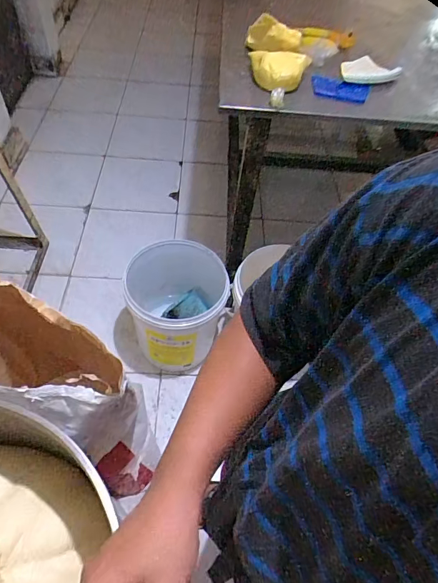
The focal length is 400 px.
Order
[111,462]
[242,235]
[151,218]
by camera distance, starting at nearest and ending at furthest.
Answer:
1. [111,462]
2. [242,235]
3. [151,218]

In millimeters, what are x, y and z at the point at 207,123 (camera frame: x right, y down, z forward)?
(-63, -917, 2155)

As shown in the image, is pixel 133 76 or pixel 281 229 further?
pixel 133 76

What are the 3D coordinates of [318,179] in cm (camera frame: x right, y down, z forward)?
(29.7, -33.6, 119.6)

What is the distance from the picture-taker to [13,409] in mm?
496

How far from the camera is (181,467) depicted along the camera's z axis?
0.308 m

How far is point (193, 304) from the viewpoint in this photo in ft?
4.572

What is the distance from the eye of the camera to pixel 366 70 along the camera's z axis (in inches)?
35.97

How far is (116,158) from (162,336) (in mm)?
1303

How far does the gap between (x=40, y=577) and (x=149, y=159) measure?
1.957m

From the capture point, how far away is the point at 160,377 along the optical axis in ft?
4.623

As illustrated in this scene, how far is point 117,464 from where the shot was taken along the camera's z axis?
1062 mm

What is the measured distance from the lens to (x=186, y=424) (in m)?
0.337

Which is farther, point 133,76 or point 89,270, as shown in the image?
point 133,76

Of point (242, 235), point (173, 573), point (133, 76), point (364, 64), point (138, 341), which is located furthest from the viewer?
point (133, 76)

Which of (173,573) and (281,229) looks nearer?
(173,573)

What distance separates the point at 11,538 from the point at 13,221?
1559mm

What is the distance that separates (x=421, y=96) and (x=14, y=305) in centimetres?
108.0

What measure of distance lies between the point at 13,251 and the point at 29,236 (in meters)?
0.097

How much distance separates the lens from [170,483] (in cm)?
30.1

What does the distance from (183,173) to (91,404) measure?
5.774 ft

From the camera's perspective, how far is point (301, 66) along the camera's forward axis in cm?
84.4

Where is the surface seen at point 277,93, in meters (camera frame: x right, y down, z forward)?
(0.120, -0.409, 0.818)
